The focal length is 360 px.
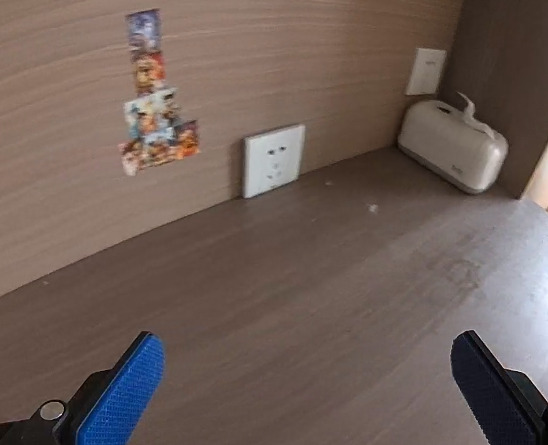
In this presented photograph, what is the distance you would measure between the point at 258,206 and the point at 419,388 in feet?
0.92

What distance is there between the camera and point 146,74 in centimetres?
28.9

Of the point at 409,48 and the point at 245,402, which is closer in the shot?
the point at 245,402

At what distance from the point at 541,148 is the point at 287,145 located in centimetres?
41.2

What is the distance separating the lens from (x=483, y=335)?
0.31 m

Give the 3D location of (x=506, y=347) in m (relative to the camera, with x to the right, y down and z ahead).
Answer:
(0.240, 0.129, 0.297)

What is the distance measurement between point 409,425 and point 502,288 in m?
0.22

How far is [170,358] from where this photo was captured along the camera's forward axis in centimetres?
28.2

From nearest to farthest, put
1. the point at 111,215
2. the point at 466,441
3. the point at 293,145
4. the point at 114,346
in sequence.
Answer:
1. the point at 466,441
2. the point at 114,346
3. the point at 111,215
4. the point at 293,145

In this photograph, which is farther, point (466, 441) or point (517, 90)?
point (517, 90)

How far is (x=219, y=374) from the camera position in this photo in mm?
276

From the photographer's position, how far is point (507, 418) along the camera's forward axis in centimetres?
6.3

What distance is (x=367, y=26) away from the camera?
396mm

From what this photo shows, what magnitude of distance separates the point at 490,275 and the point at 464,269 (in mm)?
38

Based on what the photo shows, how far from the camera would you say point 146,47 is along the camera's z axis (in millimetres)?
273

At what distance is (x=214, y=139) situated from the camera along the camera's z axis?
382 mm

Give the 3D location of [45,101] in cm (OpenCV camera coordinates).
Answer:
(-19.4, -10.4, 24.4)

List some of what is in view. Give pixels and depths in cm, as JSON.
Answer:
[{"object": "brown wooden desk", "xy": [274, 305], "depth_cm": 33.3}]
